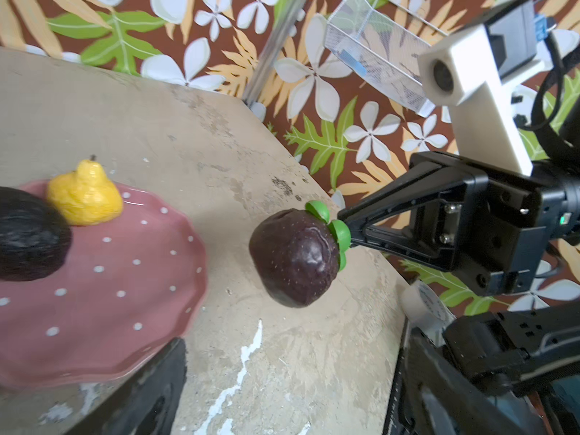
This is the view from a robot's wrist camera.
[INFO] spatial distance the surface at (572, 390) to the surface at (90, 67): 119.0 centimetres.
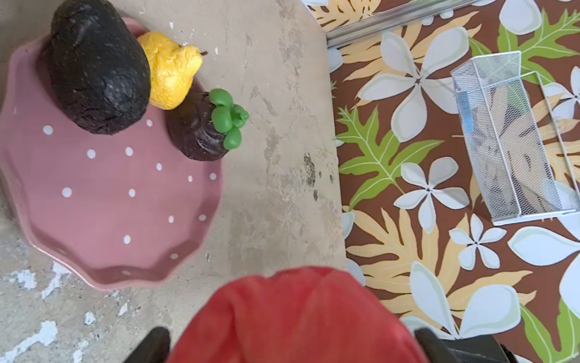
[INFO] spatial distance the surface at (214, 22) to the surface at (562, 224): 66.0 centimetres.
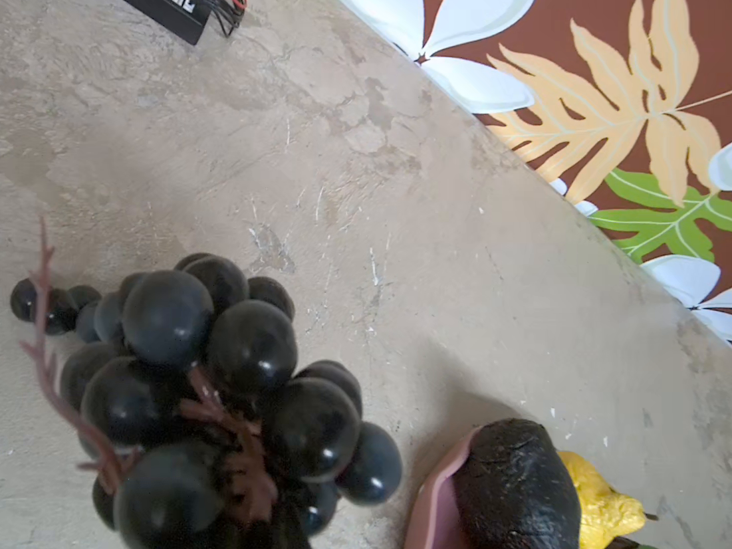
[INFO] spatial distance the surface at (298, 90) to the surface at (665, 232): 48.8 centimetres.
